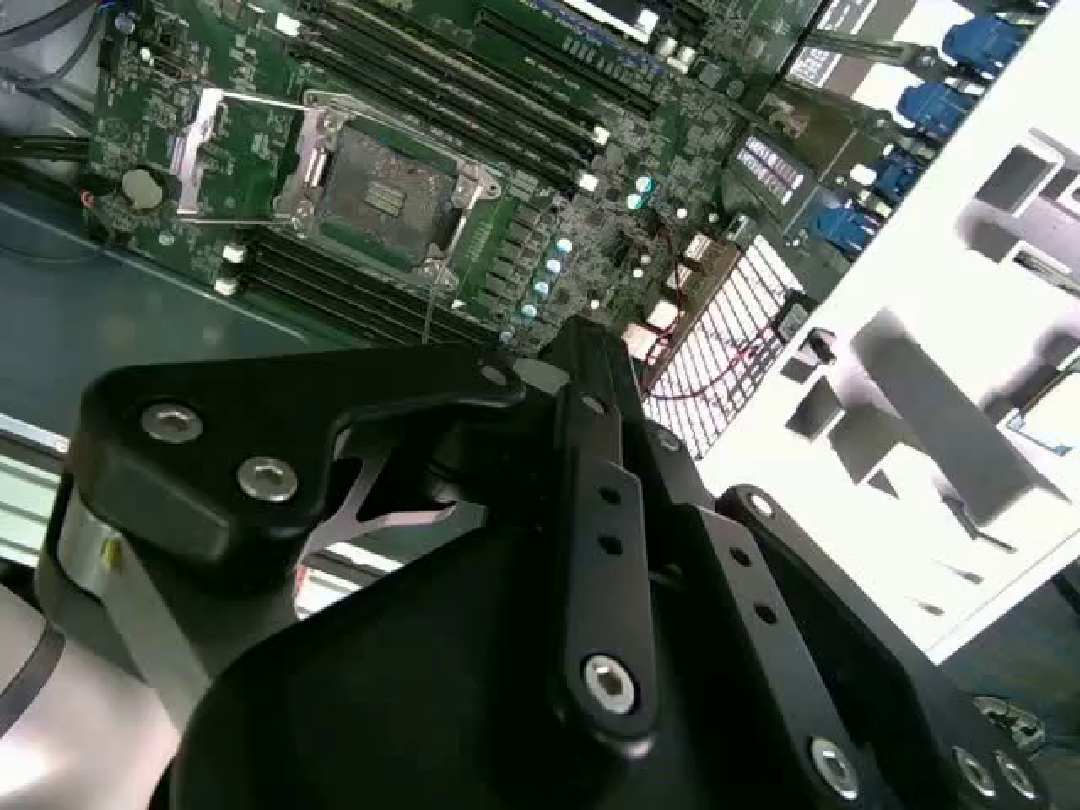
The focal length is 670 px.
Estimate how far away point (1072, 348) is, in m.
0.373
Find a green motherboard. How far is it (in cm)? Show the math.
Pixel: (373, 169)
Opposite edges: (93, 177), (719, 177)
Apparent size = 719 − 93 = 626 px
Real size ≈ 31.8 cm
Distance = focal length × real size / apparent size = 670 × 31.8 / 626 = 34.0 cm
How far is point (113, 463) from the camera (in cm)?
6.9
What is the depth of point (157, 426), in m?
0.073
